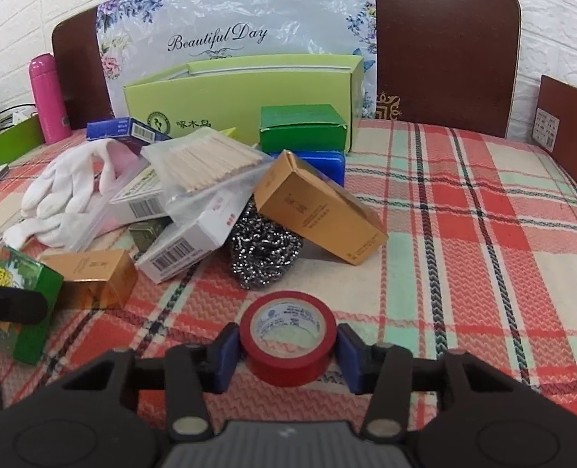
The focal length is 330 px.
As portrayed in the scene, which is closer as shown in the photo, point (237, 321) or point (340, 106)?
point (237, 321)

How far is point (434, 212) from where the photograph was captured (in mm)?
256

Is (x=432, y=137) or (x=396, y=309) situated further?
(x=432, y=137)

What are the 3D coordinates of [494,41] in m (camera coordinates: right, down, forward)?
(0.288, -0.276, 0.338)

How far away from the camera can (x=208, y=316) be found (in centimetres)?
17.9

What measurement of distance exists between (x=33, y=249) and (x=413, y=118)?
1.649 feet

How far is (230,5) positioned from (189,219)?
0.409 meters

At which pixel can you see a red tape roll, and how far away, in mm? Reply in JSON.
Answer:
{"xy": [288, 341], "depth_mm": 136}

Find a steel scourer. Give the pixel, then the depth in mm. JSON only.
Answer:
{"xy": [264, 248], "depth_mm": 191}

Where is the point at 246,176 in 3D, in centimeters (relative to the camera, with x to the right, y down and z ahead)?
(-2.5, -3.4, 19.3)

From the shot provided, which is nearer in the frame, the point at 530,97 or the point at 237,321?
the point at 237,321

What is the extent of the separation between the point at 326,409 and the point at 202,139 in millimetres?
199

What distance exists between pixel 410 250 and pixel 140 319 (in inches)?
7.15

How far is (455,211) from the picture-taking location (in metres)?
0.255

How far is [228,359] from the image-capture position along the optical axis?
0.339ft

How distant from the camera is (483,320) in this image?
0.542 feet

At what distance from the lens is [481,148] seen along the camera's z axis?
13.71 inches

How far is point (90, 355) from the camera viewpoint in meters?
0.154

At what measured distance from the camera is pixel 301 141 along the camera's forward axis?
0.733ft
